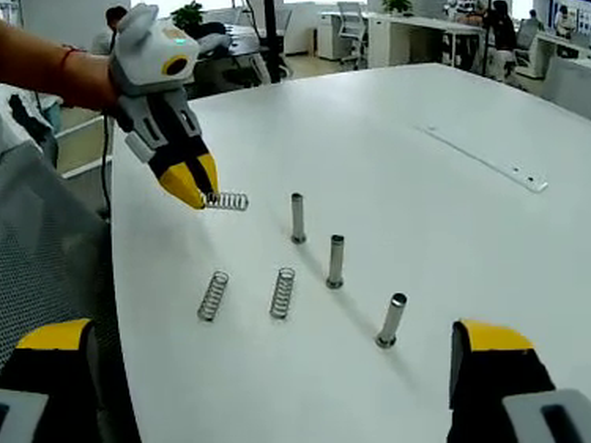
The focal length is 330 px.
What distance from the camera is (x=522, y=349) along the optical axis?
0.081 m

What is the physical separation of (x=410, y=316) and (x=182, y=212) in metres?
0.304

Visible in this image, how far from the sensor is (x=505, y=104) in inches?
29.22

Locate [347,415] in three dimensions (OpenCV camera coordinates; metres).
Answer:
(0.040, 0.145, 0.215)

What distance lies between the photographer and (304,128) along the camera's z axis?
2.042 feet

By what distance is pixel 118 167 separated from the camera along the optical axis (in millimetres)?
523

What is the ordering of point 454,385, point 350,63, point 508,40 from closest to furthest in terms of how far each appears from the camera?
point 454,385
point 508,40
point 350,63

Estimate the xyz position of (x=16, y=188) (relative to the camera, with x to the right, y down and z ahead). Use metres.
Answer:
(-0.299, -0.023, 0.264)

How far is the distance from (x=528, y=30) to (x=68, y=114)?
21.147 feet

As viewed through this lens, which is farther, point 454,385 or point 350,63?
point 350,63

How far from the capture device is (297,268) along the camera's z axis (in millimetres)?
340

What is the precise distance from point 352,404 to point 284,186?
310 millimetres

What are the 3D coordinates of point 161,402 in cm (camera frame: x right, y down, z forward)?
(-10.1, 14.7, 22.0)

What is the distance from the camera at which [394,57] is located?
351.0 cm

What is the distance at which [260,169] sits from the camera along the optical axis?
502 mm

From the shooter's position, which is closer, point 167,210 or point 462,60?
point 167,210

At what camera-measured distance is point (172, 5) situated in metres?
3.524

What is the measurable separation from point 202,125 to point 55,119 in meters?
3.257

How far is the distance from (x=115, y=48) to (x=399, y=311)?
1.086 feet

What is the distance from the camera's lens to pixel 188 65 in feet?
0.921

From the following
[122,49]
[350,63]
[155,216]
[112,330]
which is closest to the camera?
[122,49]

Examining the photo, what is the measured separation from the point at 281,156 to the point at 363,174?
5.45 inches
